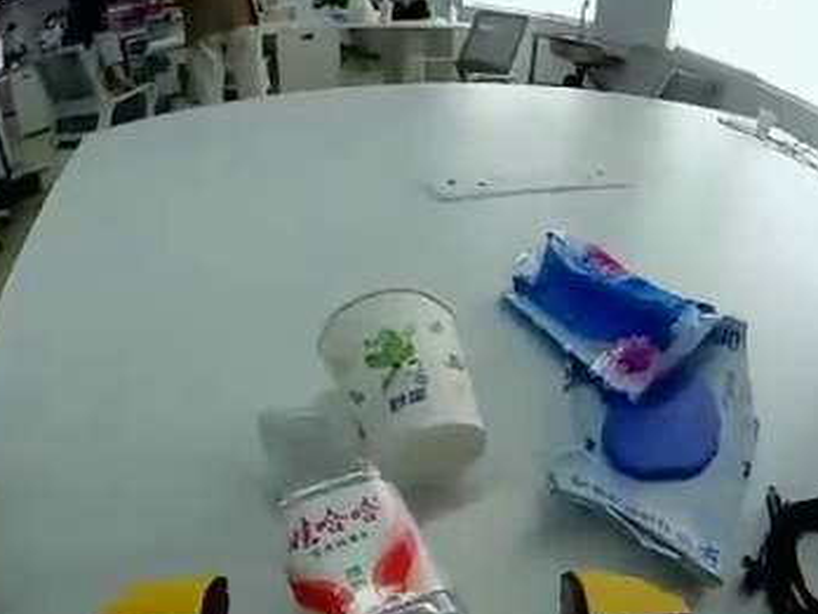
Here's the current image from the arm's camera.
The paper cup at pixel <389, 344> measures 0.052 m across.
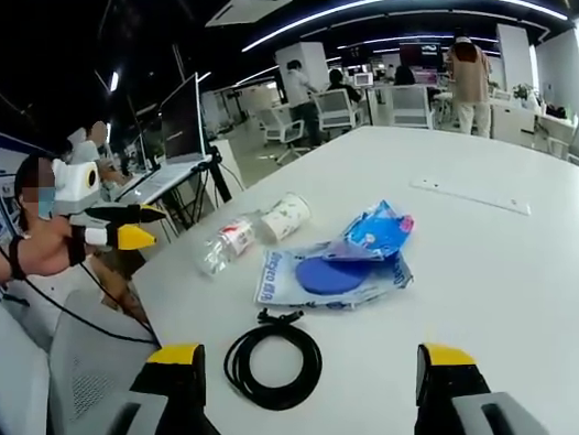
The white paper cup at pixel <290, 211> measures 0.055 m across.
